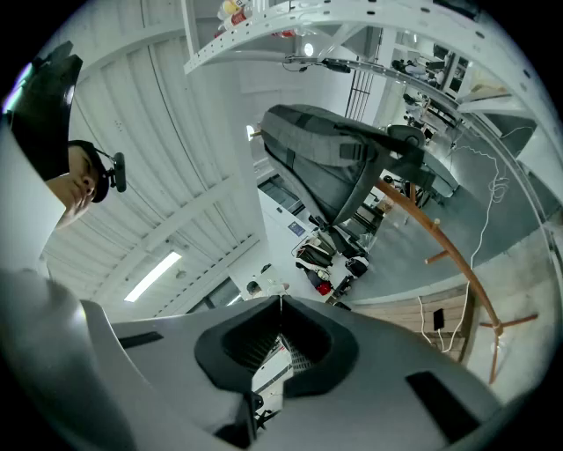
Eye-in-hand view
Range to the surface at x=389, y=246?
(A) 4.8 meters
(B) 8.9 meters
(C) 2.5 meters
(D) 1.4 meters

C

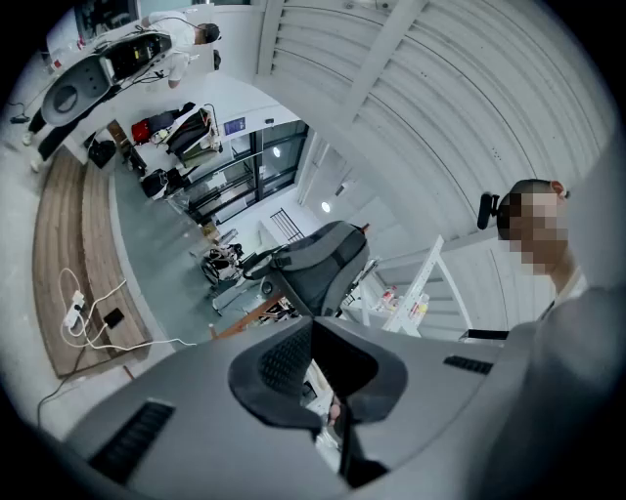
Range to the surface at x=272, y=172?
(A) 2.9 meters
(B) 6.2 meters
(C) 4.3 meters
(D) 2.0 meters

C

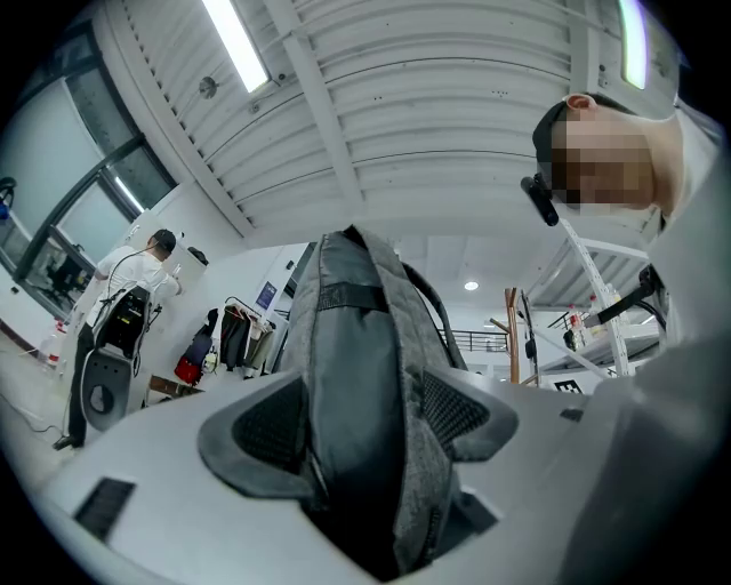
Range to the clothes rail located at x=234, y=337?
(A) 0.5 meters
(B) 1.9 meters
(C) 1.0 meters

B

